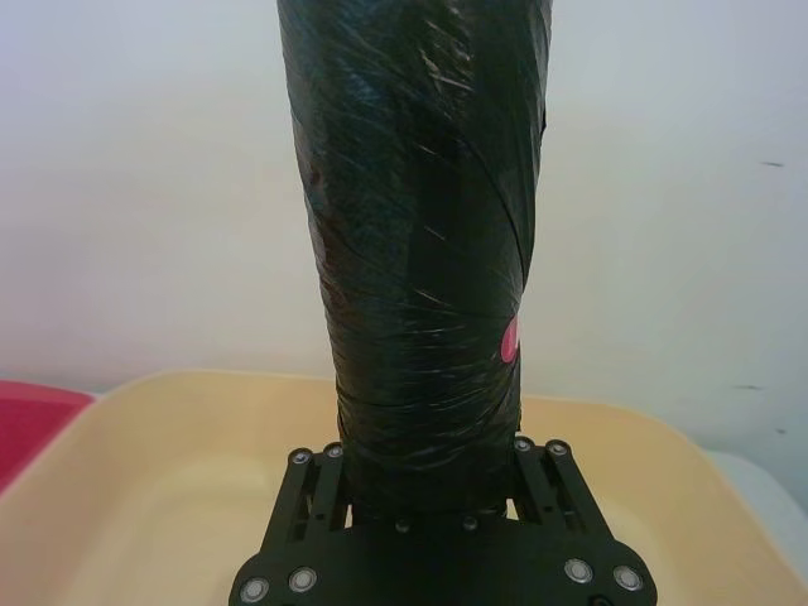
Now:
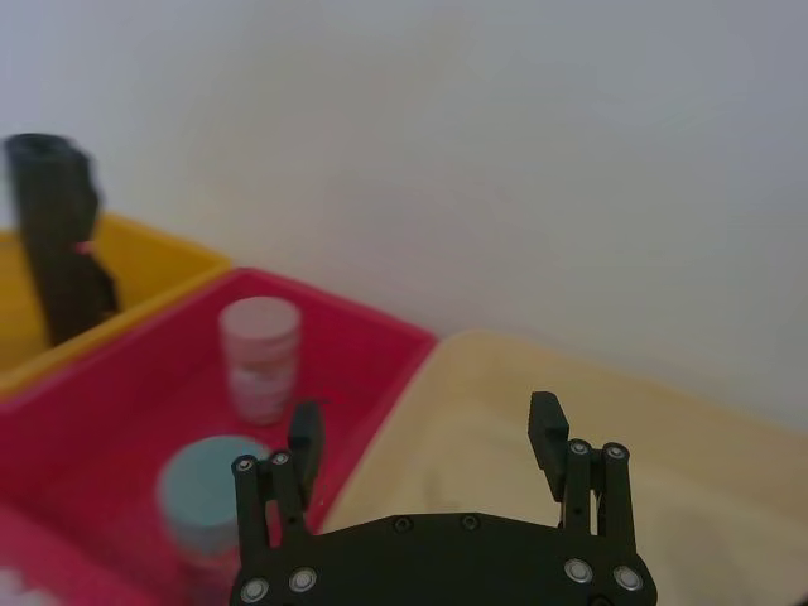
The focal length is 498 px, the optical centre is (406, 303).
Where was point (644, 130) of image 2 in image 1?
[285, 117]
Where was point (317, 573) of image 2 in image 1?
on the gripper
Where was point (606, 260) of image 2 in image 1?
[298, 262]
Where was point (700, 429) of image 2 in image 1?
hidden
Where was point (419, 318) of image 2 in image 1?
[124, 371]
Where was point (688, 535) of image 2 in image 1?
hidden
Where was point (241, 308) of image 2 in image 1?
out of view
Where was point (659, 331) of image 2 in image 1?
hidden
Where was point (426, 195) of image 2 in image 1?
[78, 226]
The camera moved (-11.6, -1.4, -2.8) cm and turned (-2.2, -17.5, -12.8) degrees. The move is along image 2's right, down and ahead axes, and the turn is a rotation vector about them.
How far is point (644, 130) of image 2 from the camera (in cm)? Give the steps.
Match in image 1: (285, 117)
Lens distortion: small
With the camera's turn undone = (285, 117) rotated by (2.2, 17.5, 12.8) degrees = (484, 92)
Disparity in x = 484 − 644 = -160 px
Pixels from centre = 484 − 406 = 78 px
Depth = (focal length × move right − pixels from centre × move ahead) ÷ disparity = (498 × (-11.6) − 78 × (-2.8)) ÷ (-160) = (-5776.8 − (-218.4)) ÷ (-160) = -5558.4 ÷ (-160) = 34.7 cm
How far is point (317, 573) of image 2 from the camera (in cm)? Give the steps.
Match in image 1: it moves with the camera, so can't triangulate
Depth ≈ 10.1 cm
